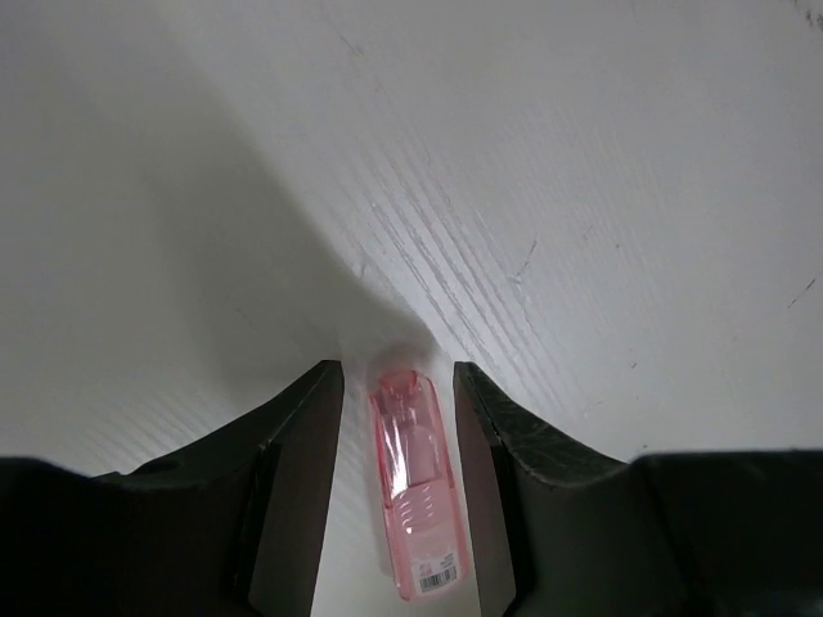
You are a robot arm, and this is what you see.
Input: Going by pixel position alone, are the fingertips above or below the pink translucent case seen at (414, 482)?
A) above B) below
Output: A) above
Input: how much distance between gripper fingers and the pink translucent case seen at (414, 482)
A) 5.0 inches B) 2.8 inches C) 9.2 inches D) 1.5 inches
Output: D) 1.5 inches
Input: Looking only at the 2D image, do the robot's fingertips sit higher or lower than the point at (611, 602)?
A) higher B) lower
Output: A) higher
